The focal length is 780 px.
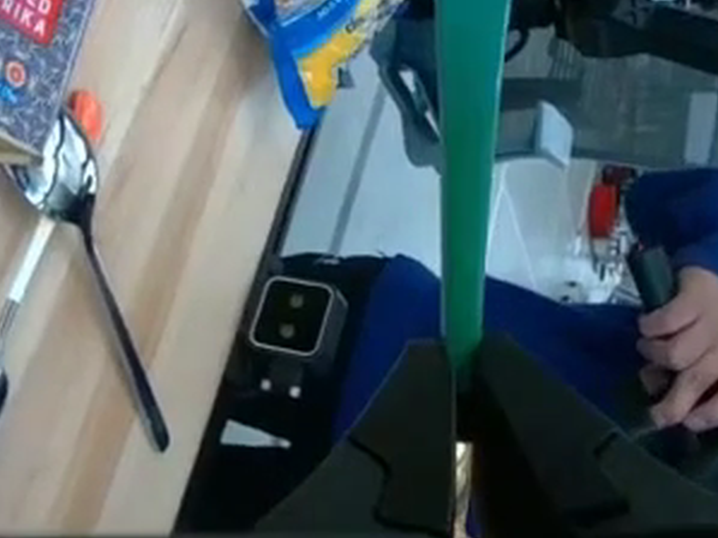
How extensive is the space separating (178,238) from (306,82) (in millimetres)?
115

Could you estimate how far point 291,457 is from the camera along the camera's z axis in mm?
499

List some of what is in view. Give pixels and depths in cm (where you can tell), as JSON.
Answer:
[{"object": "table", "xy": [178, 130], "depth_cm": 38.6}, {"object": "thin green stick", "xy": [447, 82]}]

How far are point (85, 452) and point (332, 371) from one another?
0.157m

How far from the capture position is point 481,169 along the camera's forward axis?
90mm

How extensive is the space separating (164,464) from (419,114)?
1462 mm

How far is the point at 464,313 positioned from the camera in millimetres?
98

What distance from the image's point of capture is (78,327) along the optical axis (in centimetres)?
33.8

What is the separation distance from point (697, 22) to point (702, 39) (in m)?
0.021

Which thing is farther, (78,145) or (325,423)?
(325,423)

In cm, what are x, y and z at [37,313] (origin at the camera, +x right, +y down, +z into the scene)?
(-13.0, 1.8, 31.8)

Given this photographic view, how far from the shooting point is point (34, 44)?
24.5 centimetres

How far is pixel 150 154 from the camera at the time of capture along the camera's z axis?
0.368 m

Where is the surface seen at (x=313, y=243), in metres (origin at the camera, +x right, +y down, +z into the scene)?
(-0.138, -0.079, 2.382)

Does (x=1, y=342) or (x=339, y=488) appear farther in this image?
(x=1, y=342)

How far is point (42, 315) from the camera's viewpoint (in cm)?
31.9

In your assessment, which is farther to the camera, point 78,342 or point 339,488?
point 78,342

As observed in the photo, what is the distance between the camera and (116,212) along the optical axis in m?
0.352
